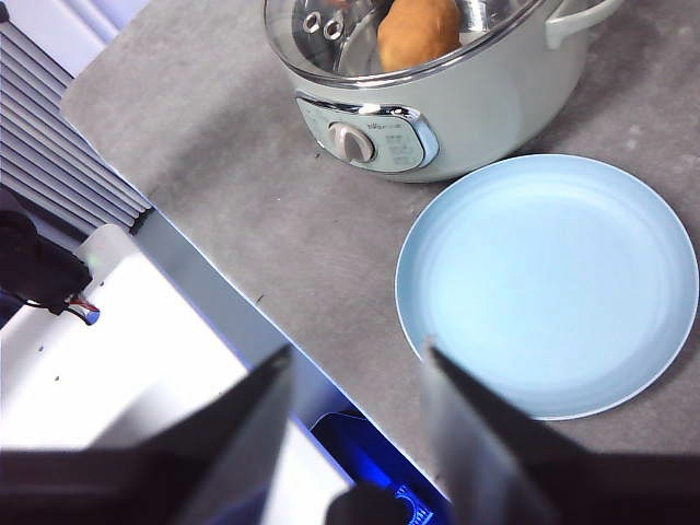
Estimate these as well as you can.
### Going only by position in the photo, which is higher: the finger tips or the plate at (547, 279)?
In the photo, the plate at (547, 279) appears higher than the finger tips.

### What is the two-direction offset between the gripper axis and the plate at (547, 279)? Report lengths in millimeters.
It's 139 mm right and 72 mm down in the gripper's frame.

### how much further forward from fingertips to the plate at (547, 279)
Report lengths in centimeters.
Roughly 21.9 cm.

